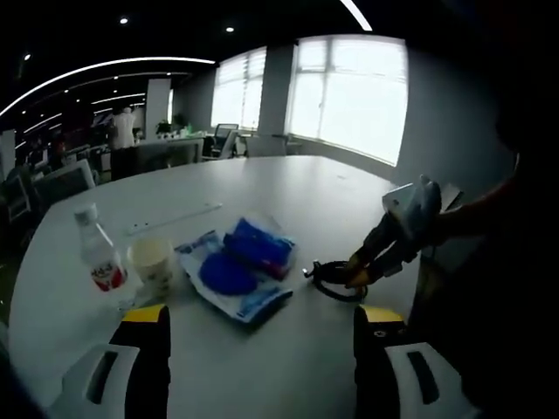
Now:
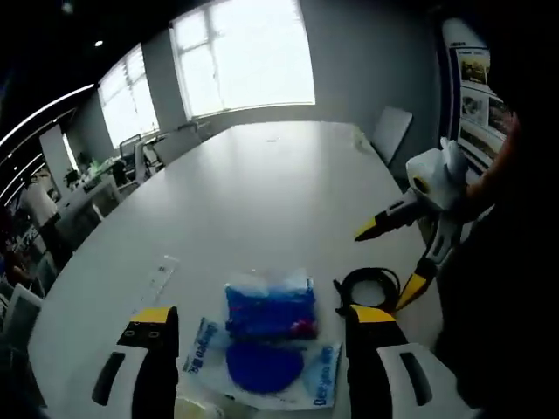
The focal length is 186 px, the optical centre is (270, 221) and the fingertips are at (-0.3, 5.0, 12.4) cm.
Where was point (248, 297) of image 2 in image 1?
[251, 227]
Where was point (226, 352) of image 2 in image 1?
[211, 255]
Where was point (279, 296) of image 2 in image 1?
[270, 236]
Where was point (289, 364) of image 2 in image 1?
[244, 283]
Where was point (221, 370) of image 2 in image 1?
[198, 262]
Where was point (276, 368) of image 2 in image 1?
[234, 279]
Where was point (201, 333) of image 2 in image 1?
[206, 235]
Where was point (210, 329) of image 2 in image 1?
[212, 238]
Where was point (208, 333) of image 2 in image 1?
[209, 239]
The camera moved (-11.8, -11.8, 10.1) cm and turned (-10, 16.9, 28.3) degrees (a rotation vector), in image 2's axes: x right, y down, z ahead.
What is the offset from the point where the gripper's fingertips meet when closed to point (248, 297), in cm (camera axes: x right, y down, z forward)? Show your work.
Match in image 1: (251, 227)
Lens distortion: small
Corrected for the turn = (251, 227) rotated by (10, -16.9, -28.3) degrees = (192, 218)
Shift in y = 218 - 297 = -79 px
Pixels from centre = 218 - 221 = -3 px
Depth = (focal length * move down - pixels from centre * move ahead) / shift = (186 * (-11.8) - (-3) * 10.1) / (-79) = (-2194.8 - (-30.3)) / (-79) = -2164.5 / (-79) = 27.4 cm
Right of the camera ~ -3.5 cm
Down from the camera ~ 12.0 cm
From the fingertips = (right, down, depth) - fingertips = (-3.5, 12.0, 27.4) - (-0.3, 5.0, 12.4) = (-3.2, 7.0, 15.0) cm
Between the fingers? no
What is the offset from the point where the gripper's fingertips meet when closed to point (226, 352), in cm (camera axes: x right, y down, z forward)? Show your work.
Match in image 1: (211, 255)
Lens distortion: too large to triangulate
Estimated depth ~ 23.1 cm
Right of the camera ~ -6.9 cm
Down from the camera ~ 20.3 cm
From the fingertips = (right, down, depth) - fingertips = (-6.9, 20.3, 23.1) - (-0.3, 5.0, 12.4) = (-6.6, 15.3, 10.7) cm
Between the fingers? no
